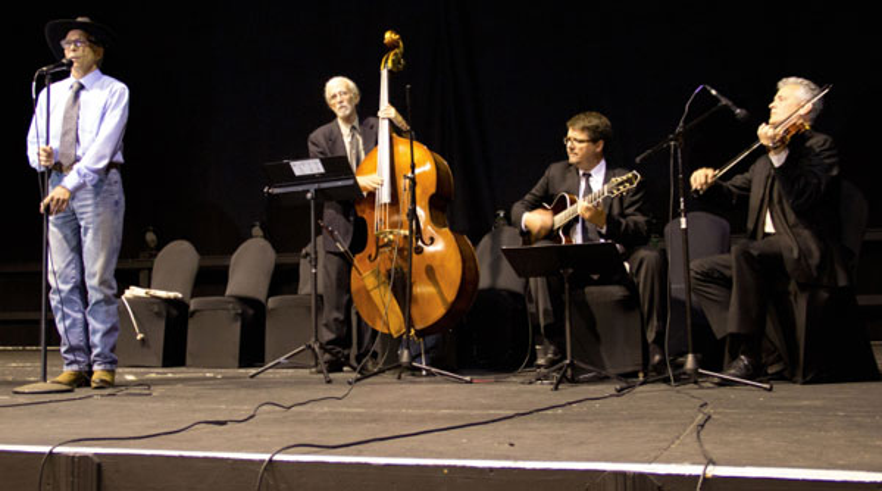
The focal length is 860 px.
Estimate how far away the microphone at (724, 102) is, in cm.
309.4
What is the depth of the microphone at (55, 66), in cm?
347.3
